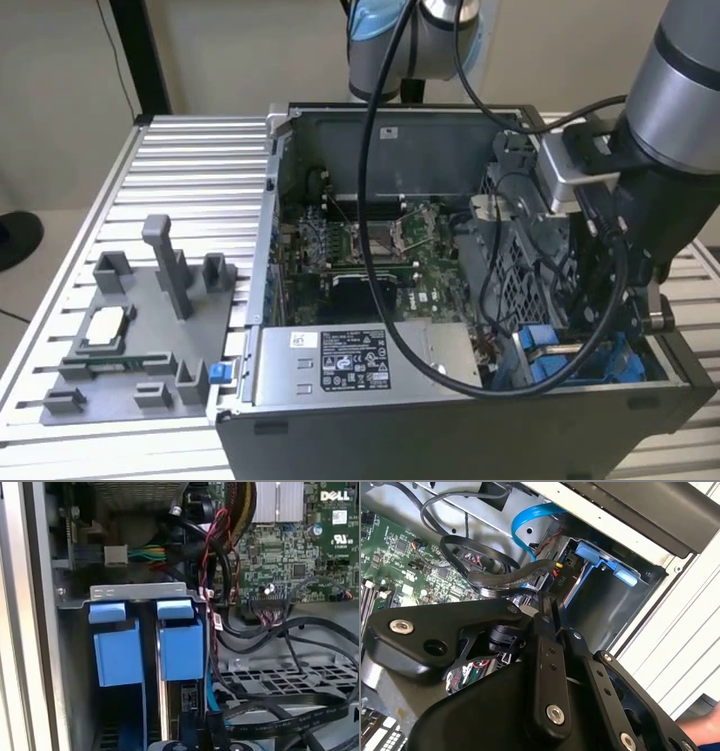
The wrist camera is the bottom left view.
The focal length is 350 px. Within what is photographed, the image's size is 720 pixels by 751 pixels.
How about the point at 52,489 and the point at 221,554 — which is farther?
the point at 221,554

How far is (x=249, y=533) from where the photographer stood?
11.61 inches

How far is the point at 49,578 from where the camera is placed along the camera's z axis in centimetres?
14.2

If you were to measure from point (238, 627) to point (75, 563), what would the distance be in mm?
182

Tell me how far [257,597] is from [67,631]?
0.19 meters

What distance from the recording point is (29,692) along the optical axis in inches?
12.60

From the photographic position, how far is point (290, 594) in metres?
0.31

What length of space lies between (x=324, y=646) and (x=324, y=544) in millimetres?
96

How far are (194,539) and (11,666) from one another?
0.21 meters

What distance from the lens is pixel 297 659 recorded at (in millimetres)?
333

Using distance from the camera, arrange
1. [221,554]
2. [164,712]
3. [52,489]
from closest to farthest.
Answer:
1. [52,489]
2. [164,712]
3. [221,554]

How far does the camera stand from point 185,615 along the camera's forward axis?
0.521 feet

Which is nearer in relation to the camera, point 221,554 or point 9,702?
point 221,554

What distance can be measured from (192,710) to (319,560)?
20.0 centimetres

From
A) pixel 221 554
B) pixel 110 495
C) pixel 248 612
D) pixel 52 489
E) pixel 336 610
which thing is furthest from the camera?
pixel 336 610

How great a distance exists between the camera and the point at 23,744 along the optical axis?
1.066 ft

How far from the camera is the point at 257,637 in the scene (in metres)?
0.32

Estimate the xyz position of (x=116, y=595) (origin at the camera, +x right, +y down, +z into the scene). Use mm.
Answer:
(-28, -10, 157)

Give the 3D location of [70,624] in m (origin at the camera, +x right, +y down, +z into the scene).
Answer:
(-0.052, 0.004, 0.162)

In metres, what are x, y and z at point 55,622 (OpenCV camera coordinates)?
(-0.053, 0.002, 0.145)

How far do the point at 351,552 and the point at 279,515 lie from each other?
7.6cm

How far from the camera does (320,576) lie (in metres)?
0.31

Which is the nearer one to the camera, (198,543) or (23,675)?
(198,543)
